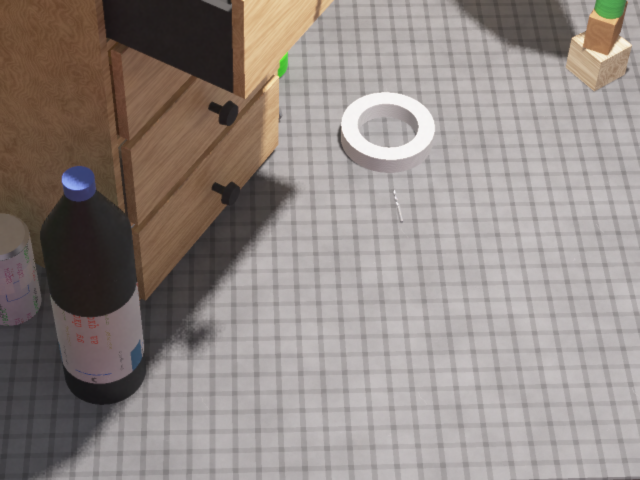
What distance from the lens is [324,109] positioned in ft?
6.20

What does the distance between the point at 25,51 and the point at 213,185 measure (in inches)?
13.09

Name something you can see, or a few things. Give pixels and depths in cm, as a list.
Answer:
- bottle (94, 292): 144.7 cm
- block (602, 32): 186.5 cm

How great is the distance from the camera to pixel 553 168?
183.5cm

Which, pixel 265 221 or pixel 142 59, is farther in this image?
pixel 265 221

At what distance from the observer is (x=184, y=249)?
1.71m

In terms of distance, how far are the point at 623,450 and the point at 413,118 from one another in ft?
1.67

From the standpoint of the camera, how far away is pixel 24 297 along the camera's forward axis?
5.340ft

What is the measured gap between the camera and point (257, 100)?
5.634 feet

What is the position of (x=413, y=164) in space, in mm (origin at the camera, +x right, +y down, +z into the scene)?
(114, -92, 1824)

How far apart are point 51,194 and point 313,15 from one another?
1.246 ft

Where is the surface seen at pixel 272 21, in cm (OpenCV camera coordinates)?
(-4.2, -19.2, 131.5)

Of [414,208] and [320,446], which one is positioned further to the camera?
[414,208]

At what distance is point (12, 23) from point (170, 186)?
10.69 inches

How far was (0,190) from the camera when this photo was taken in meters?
1.65

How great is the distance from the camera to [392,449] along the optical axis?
5.150ft

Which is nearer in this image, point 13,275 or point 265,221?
point 13,275

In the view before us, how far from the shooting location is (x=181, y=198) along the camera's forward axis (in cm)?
164.2
